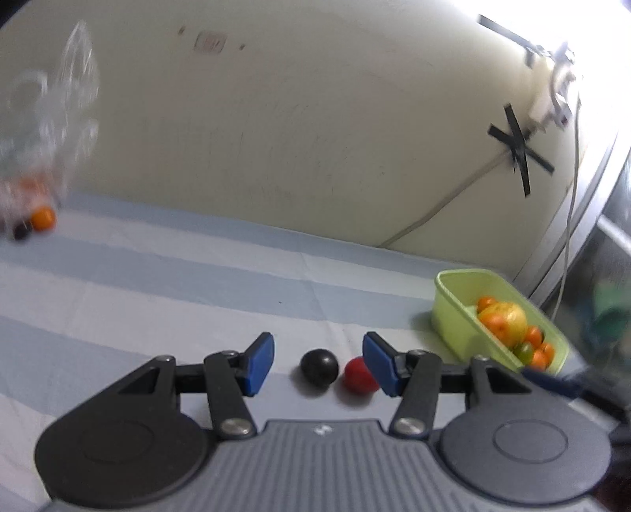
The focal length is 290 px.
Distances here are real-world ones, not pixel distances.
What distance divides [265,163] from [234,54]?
0.14 metres

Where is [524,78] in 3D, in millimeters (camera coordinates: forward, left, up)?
(317, -333, 318)

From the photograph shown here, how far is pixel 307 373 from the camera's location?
191 millimetres

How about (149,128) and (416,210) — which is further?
(416,210)

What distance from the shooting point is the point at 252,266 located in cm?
29.2

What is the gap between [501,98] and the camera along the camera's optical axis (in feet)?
1.11

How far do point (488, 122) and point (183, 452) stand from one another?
505mm

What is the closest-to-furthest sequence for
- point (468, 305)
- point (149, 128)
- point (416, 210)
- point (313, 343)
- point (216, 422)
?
point (216, 422) → point (313, 343) → point (149, 128) → point (468, 305) → point (416, 210)

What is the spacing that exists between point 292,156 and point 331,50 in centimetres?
14.4

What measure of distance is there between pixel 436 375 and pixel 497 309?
24.3cm

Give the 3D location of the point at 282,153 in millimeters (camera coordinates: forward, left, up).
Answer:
(340, 49, 146)

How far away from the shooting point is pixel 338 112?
32.2 centimetres

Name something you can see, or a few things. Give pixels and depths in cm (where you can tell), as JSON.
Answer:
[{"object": "taped cable", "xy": [516, 145]}, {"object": "green basket", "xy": [453, 299], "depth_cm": 26.3}, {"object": "orange fruit", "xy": [43, 217]}, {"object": "small black fruit", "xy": [320, 365], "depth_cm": 19.0}, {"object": "clear plastic bag", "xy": [47, 118]}, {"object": "red fruit", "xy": [359, 375], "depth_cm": 19.3}]

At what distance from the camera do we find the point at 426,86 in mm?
317

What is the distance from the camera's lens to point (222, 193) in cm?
35.1

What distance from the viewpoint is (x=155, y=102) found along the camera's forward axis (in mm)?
258

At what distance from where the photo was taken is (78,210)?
0.26 meters

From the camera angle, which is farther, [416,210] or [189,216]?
[416,210]
